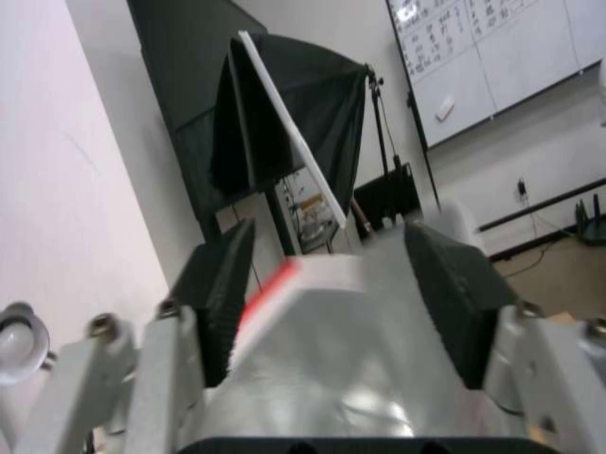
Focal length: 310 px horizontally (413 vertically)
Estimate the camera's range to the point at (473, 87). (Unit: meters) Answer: 2.05 metres.
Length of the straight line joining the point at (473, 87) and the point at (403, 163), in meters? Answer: 0.64 metres.
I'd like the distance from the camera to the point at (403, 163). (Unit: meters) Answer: 2.49 metres.
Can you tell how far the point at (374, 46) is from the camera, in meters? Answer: 2.37 metres.
